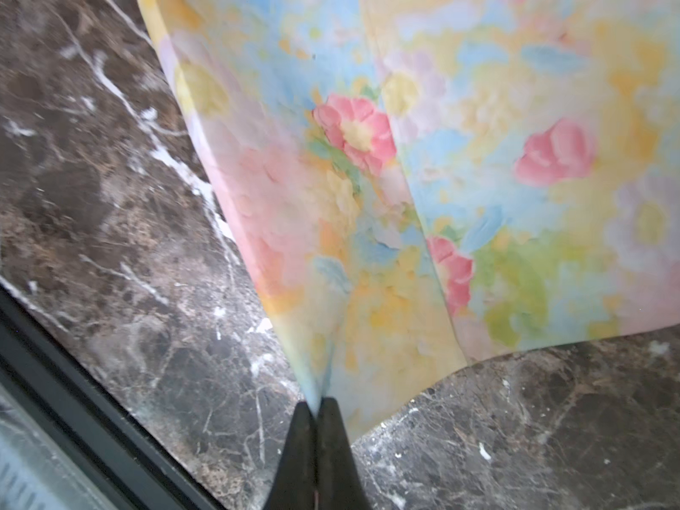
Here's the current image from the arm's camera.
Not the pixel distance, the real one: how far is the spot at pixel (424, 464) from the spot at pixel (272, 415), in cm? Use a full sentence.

The spot at pixel (424, 464) and the spot at pixel (272, 415) are 9.9cm apart.

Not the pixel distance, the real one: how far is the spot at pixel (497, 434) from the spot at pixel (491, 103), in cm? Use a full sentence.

The spot at pixel (497, 434) and the spot at pixel (491, 103) are 17.5cm apart.

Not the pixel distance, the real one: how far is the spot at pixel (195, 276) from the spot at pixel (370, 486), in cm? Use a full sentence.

The spot at pixel (195, 276) and the spot at pixel (370, 486) are 17.3cm apart.

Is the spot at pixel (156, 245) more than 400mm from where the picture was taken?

no

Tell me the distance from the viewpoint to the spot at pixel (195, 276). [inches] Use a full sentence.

From the lens, the spot at pixel (195, 276) is about 7.6in away.

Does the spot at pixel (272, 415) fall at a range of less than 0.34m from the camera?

yes

